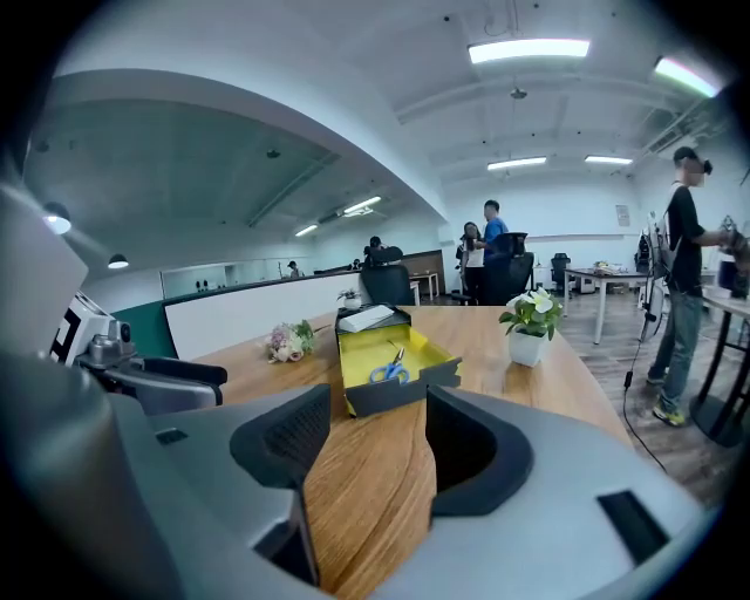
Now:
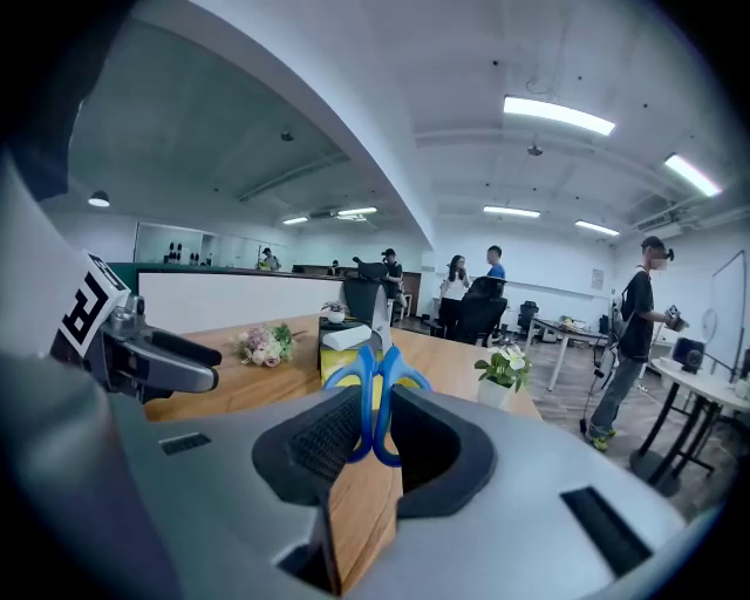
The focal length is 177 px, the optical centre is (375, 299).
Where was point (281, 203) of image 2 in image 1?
[289, 217]
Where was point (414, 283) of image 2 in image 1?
[437, 261]
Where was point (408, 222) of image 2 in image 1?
[415, 201]
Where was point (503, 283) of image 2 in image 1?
[524, 236]
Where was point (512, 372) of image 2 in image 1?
[540, 316]
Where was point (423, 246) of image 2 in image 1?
[437, 222]
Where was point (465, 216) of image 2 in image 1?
[472, 180]
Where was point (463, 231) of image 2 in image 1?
[473, 196]
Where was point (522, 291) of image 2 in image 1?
[548, 244]
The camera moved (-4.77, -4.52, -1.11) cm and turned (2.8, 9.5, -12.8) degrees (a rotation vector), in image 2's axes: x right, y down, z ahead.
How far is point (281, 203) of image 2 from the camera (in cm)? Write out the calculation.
In image 1: (289, 217)
Lens distortion: too large to triangulate
Depth ≈ 497.1 cm
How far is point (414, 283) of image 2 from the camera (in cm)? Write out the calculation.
In image 1: (437, 261)
Lens distortion: small
Without the rotation = (437, 261) rotated by (-2.8, -9.5, 12.8) degrees = (411, 282)
Parallax in x = 411 - 414 = -3 px, too small to triangulate
Depth ≈ 518.1 cm
